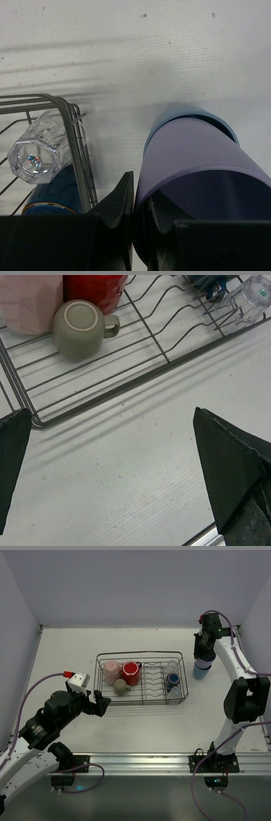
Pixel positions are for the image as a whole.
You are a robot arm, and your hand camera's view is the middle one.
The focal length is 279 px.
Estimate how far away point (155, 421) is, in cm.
38.5
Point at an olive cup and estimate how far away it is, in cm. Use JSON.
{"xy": [79, 328], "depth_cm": 31.9}
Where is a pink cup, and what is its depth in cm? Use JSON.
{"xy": [25, 277], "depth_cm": 26.6}
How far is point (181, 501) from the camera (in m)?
0.36
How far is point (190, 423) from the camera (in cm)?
39.6
